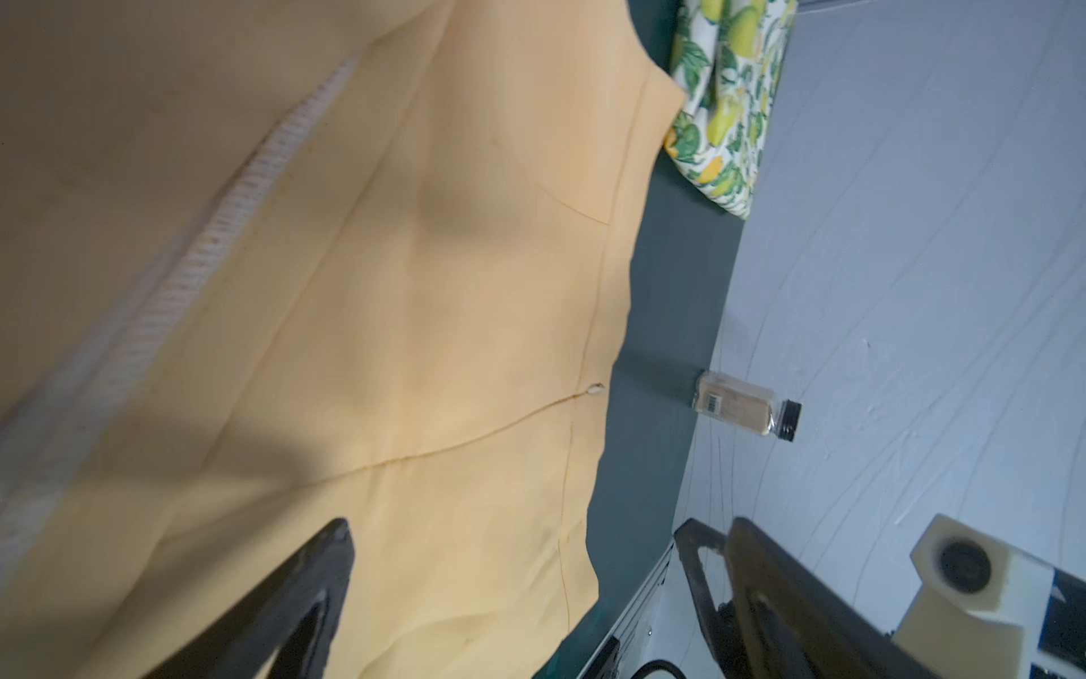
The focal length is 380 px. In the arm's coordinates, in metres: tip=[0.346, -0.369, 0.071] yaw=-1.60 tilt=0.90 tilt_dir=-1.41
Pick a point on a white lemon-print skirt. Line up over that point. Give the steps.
White lemon-print skirt: at (728, 106)
Going straight down, the gripper lands at: (400, 454)
Offset right in the image ≈ 0.204 m
Offset up in the image ≈ 0.123 m
Image right, in the arm's axes = (cos(yaw), sin(yaw)) = (cos(-1.60), sin(-1.60)) = (-0.029, -1.000)
Image up, in the arm's axes = (-sin(yaw), cos(yaw)) = (1.000, -0.029)
Move = offset right × image right + offset up × image up = 0.204 × (-0.029, -1.000) + 0.123 × (1.000, -0.029) = (0.117, -0.208) m
New position = tip + move = (0.346, -0.369) + (0.117, -0.208) = (0.463, -0.577) m
Length of the move = √(0.117² + (-0.208)²) = 0.239 m
Already lined up (within 0.02 m)? 0.239 ≥ 0.02, so no
